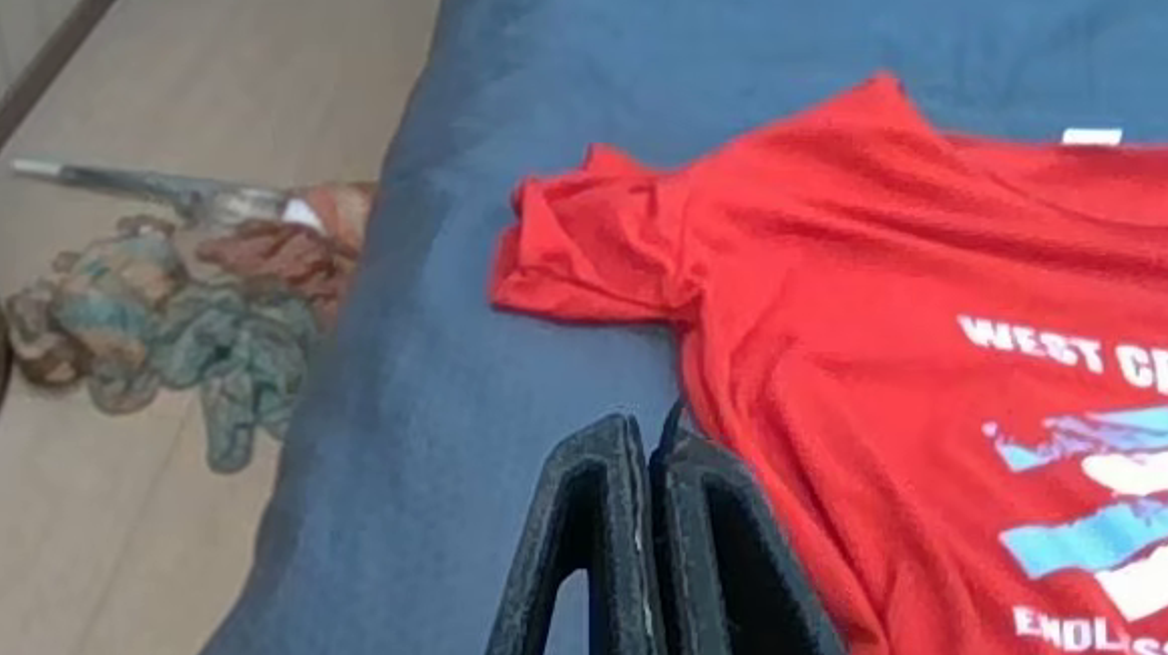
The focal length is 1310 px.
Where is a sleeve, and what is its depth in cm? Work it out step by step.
Position in the image: (594, 250)
Edges: (505, 234), (682, 234)
Size in pixels = 682 − 505 = 177 px
Real size ≈ 7.1 cm
Depth = focal length × real size ÷ size in pixels = 1310 × 7.1 ÷ 177 = 52.5 cm
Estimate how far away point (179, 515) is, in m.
1.159
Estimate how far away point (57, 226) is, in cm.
139.9
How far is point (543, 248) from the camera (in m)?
0.517
